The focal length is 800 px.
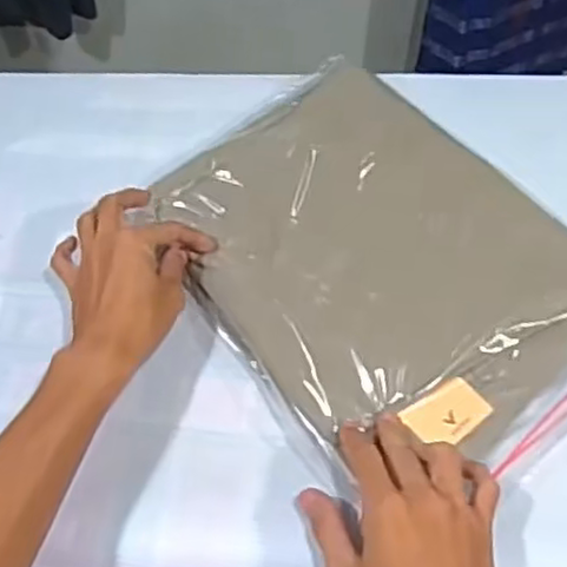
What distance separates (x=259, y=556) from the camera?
21.06 inches

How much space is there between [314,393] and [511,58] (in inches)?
51.88

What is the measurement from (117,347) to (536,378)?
0.30m

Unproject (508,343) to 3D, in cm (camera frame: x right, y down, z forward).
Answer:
(15.8, 4.1, 57.7)

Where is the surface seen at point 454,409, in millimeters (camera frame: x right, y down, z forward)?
(119, 87, 577)

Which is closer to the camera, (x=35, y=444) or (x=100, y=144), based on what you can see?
(x=35, y=444)

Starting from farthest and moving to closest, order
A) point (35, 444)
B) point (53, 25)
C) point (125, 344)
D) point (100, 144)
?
point (53, 25)
point (100, 144)
point (125, 344)
point (35, 444)

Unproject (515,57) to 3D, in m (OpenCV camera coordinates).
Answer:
(0.492, -0.481, 1.683)

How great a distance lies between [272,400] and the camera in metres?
0.59

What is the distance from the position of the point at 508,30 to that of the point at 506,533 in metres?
1.32

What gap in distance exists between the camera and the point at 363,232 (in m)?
0.64

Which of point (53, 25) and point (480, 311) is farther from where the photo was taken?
point (53, 25)

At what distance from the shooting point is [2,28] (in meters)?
1.75

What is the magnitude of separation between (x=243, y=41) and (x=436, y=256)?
4.316ft

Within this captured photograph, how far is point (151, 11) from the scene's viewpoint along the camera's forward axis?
1.74m

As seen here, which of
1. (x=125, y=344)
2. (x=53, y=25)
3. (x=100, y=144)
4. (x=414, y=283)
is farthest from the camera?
(x=53, y=25)

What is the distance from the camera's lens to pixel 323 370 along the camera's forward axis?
58.5cm

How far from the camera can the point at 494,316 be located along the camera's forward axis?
1.974 ft

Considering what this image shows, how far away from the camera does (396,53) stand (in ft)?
6.01

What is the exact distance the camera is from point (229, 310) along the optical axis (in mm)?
608

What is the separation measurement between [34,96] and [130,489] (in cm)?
39.4

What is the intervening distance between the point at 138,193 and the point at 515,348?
308 millimetres
